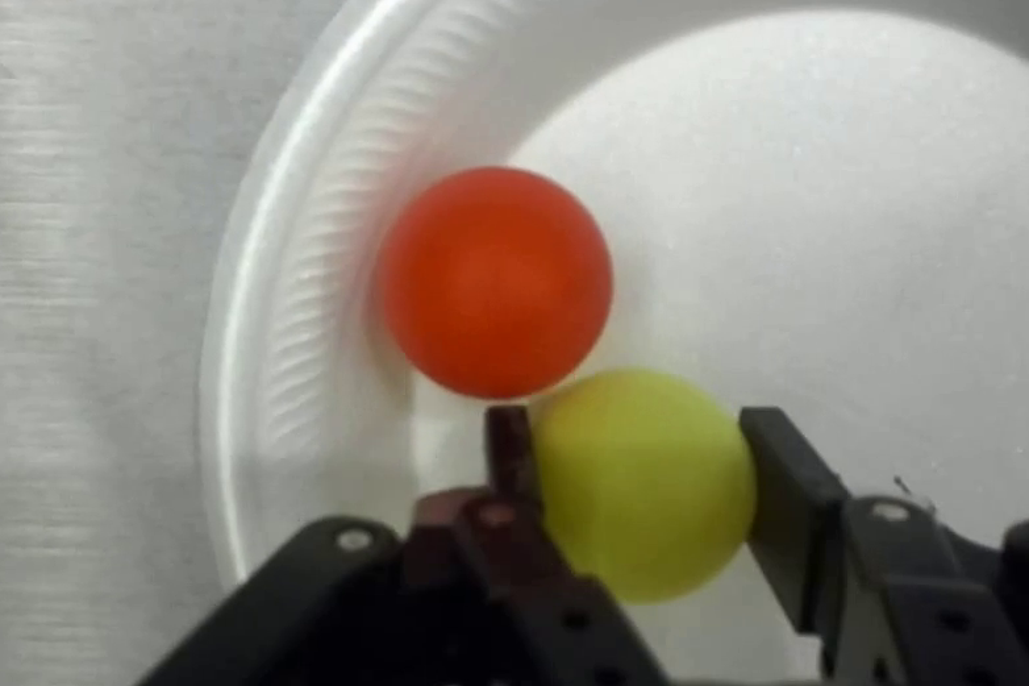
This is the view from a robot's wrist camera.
Measure the width of the smooth orange ball @ [499, 283] from the image.
=> Approximately 3.9 centimetres.
Report the depth value at the yellow ball @ [646, 502].
=> Around 15.5 centimetres.
From this vantage point, how far off is the smooth orange ball @ [499, 283]?
=> About 15.4 centimetres from the camera.
please estimate depth for the white plate @ [275, 302]
=> Somewhere near 16.3 centimetres.
What is the true 3D distance from the white plate @ [275, 302] to the smooth orange ball @ [499, 283]?
=> It's about 3.9 centimetres.
